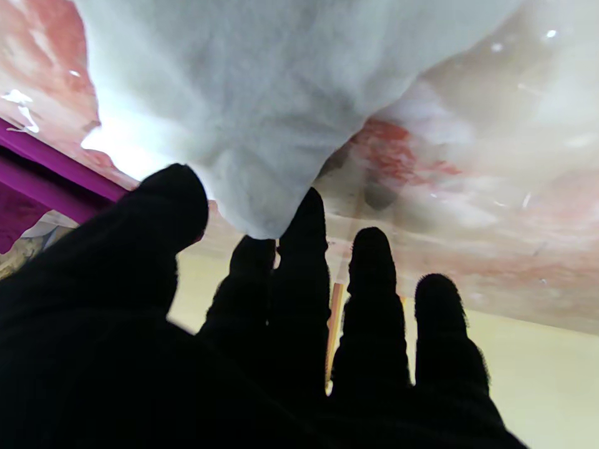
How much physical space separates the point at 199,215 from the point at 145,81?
0.039m

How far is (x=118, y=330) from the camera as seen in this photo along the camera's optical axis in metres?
0.053

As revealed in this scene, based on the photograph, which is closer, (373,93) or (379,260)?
(373,93)

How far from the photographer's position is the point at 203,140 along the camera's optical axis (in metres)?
0.105

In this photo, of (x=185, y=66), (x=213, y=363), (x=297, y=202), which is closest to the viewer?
(x=213, y=363)

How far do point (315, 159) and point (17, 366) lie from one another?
0.281 feet

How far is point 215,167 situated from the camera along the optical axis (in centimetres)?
10.9

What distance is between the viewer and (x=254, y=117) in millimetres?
94

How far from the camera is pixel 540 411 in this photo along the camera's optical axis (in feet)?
0.980

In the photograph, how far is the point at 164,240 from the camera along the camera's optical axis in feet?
0.250

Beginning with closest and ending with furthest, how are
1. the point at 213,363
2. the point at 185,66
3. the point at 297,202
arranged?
the point at 213,363, the point at 185,66, the point at 297,202

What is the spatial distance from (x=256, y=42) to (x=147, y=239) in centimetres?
4.9

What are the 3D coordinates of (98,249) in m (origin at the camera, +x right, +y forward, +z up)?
(-0.040, 0.065, -0.005)

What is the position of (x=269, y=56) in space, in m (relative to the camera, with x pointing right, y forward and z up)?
(-0.007, 0.077, 0.038)

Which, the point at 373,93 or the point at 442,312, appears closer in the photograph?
the point at 373,93

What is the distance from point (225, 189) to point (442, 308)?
87 mm

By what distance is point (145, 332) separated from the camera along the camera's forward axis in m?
0.055

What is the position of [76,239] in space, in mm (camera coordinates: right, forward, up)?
(-45, 66, -3)

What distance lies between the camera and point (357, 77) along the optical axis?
78 millimetres

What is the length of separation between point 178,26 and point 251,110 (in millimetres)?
27

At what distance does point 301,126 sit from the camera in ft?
0.313

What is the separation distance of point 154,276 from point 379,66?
0.066 meters
